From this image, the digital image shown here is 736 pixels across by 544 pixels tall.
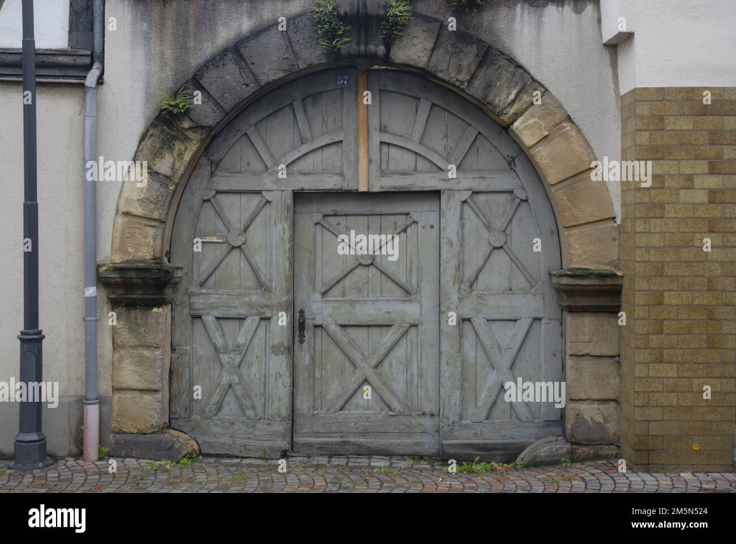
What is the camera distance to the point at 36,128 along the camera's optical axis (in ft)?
19.1

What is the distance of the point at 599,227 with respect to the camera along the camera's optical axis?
19.2 ft

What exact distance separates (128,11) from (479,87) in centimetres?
269

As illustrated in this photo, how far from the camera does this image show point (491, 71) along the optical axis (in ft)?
19.3

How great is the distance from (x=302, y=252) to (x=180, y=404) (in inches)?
60.5

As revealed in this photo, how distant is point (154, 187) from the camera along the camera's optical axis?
5906 millimetres

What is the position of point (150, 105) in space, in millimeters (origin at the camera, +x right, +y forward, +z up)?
(-1636, 5941, 1252)

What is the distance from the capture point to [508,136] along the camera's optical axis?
6.13 metres

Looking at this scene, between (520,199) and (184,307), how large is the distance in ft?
9.04

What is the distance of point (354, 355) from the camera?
6.23 meters

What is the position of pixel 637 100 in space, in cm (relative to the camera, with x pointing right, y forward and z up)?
(191, 558, 122)

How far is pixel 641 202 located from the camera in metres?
5.61

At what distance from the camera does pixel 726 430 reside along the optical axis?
18.3 ft

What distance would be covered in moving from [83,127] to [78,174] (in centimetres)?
36

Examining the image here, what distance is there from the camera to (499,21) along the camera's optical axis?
19.4 feet

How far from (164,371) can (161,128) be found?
184 cm

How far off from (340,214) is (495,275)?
1.30 metres

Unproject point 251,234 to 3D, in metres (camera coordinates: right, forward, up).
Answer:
(-0.92, 6.20, 0.29)
